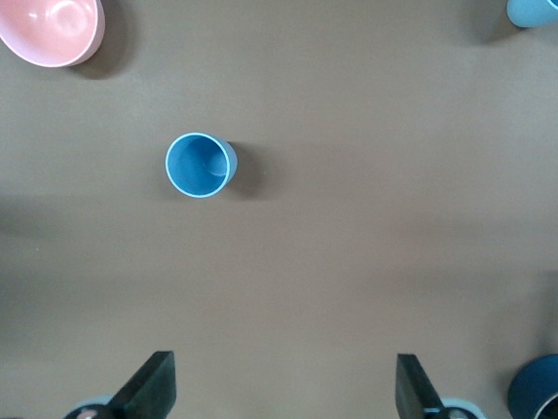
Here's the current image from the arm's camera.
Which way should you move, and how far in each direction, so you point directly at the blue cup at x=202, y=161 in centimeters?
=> left: 14.9 centimeters / up: 10.8 centimeters
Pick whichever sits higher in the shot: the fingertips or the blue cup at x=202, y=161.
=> the blue cup at x=202, y=161
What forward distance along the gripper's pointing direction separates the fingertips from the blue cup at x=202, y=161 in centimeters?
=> 40.2 centimeters
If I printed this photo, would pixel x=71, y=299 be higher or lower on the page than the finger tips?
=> higher
